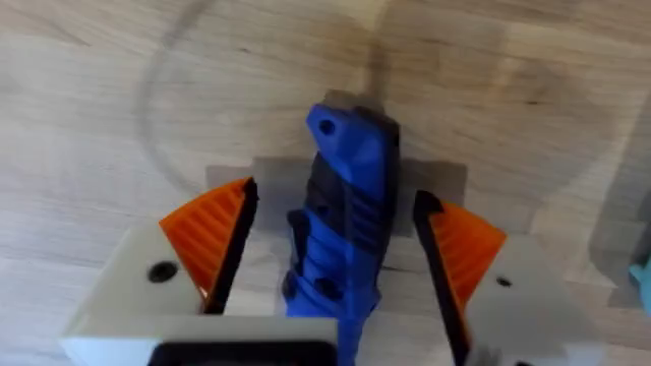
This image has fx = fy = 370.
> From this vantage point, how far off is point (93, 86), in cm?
About 19.2cm
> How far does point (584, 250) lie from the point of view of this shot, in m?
About 0.222m
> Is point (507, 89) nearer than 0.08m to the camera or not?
No
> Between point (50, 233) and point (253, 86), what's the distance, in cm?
About 16.0cm
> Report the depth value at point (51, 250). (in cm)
About 23.4cm
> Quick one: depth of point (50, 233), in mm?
About 228mm
